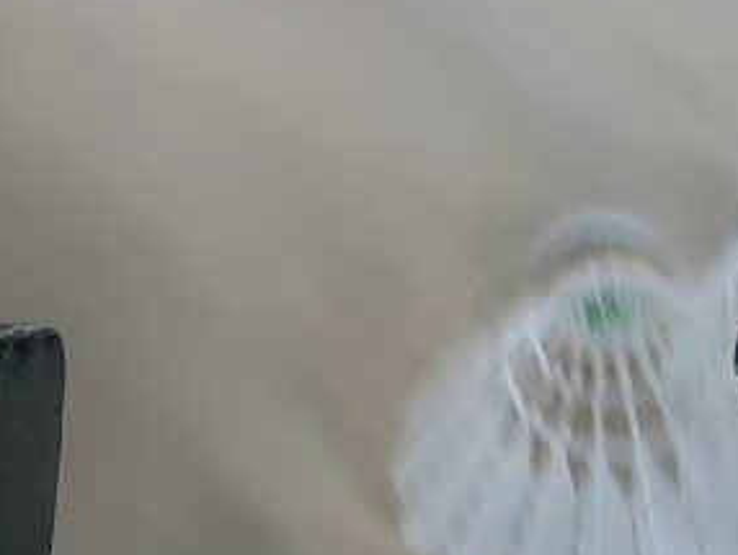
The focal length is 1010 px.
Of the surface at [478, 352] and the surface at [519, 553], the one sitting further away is the surface at [478, 352].
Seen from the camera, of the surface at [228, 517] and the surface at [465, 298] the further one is the surface at [465, 298].
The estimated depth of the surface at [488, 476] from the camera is 0.175 meters.
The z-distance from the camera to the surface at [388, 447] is 0.171 meters.
